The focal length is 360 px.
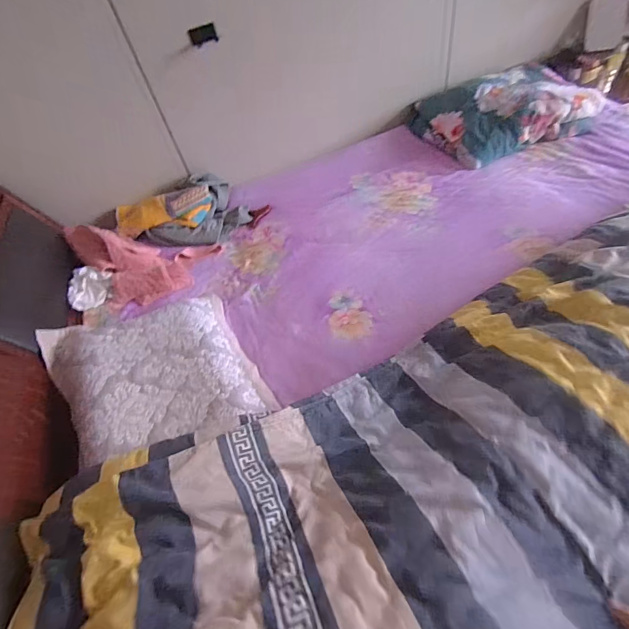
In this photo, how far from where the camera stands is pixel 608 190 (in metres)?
1.192

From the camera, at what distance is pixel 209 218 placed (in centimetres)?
138.8

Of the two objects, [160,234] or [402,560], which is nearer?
[402,560]

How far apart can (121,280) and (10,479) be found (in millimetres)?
605

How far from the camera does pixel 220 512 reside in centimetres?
62.0

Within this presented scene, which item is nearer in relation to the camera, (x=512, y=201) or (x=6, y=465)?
(x=6, y=465)

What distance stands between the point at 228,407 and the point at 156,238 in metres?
0.808

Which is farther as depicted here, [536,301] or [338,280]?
[338,280]

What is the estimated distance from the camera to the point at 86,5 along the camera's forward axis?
107.4cm

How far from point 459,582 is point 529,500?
16.3cm

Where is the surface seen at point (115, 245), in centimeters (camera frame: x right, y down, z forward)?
(-66.9, -23.2, 122.6)

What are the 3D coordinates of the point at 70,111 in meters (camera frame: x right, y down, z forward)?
(-0.877, -0.730, 1.308)

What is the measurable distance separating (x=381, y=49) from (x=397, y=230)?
819 mm

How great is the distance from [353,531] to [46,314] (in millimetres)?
1220

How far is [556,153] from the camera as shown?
1342 millimetres

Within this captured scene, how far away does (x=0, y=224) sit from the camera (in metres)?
1.064

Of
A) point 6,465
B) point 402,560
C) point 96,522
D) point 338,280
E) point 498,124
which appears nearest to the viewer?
point 402,560

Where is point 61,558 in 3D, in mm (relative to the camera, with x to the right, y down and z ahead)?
(-413, 399, 595)

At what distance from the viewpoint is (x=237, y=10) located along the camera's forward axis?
1.204 m

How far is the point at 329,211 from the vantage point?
53.09 inches

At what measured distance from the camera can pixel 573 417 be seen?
0.607m

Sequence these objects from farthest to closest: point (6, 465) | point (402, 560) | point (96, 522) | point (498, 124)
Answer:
point (498, 124), point (6, 465), point (96, 522), point (402, 560)

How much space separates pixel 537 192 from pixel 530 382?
2.638ft
